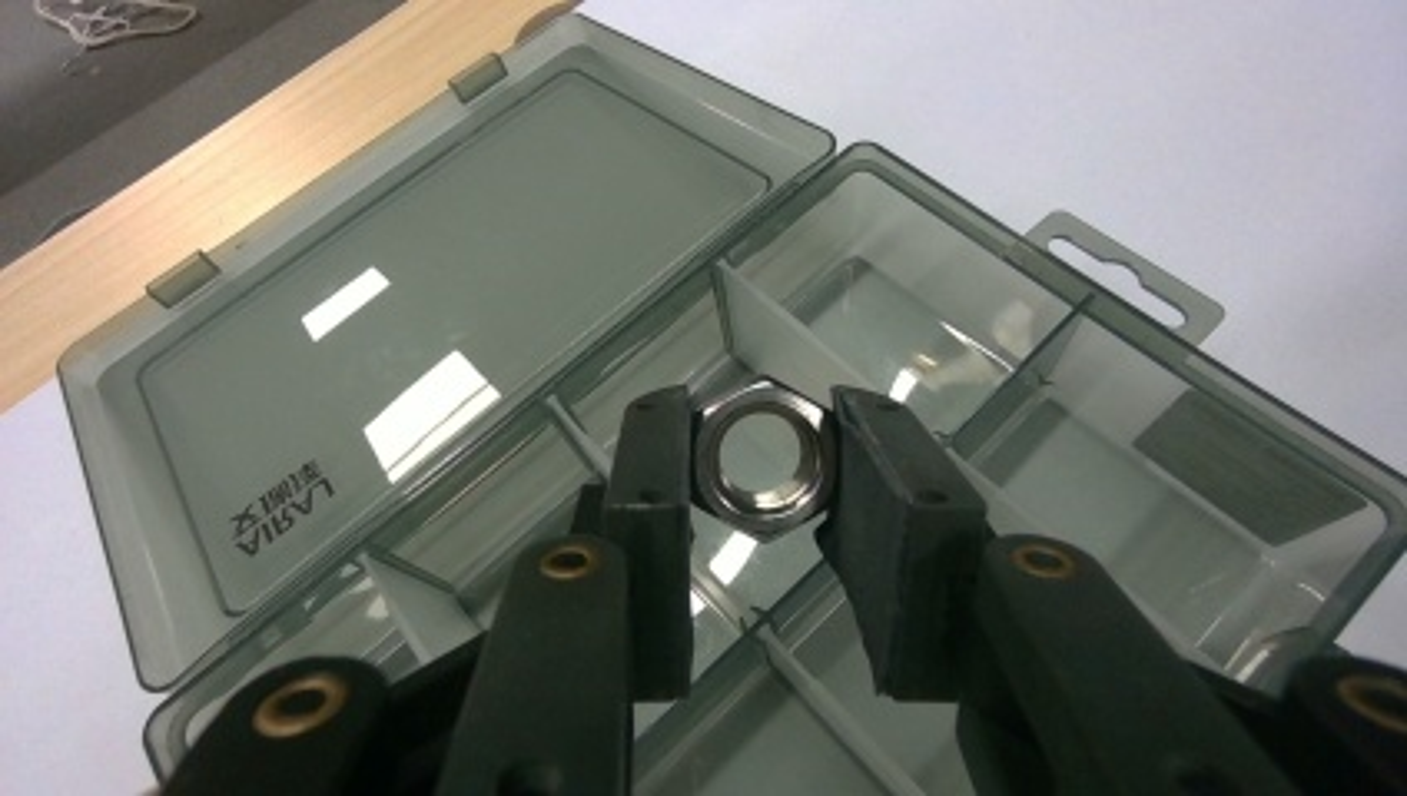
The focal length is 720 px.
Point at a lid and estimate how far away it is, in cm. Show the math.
Position in the image: (320, 359)
Endpoints: (104, 535), (692, 70)
Size in pixels = sqrt((692 - 104)^2 + (535 - 70)^2) = 750 px
Physical size ≈ 20.1 cm
Distance from the camera = focal length * physical size / size in pixels = 720 * 20.1 / 750 = 19.3 cm
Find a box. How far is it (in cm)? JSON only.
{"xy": [602, 237], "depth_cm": 21.7}
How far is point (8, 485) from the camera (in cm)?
21.1
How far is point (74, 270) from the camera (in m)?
0.28
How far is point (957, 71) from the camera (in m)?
0.23
